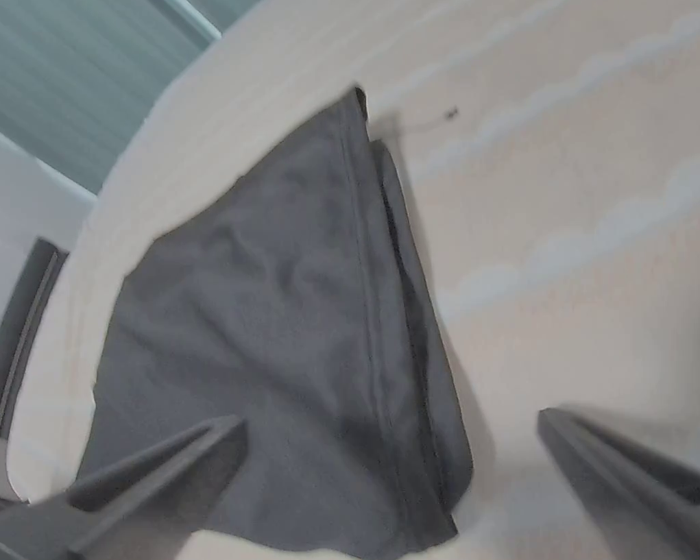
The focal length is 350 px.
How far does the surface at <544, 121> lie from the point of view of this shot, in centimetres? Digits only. 13.6
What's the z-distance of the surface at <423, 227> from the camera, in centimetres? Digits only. 15.8
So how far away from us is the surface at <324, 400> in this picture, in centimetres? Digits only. 13.6
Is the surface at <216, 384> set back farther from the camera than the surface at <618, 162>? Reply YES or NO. YES
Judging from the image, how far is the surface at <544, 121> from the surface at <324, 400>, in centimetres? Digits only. 15.3
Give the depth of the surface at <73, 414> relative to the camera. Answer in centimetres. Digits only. 37.1
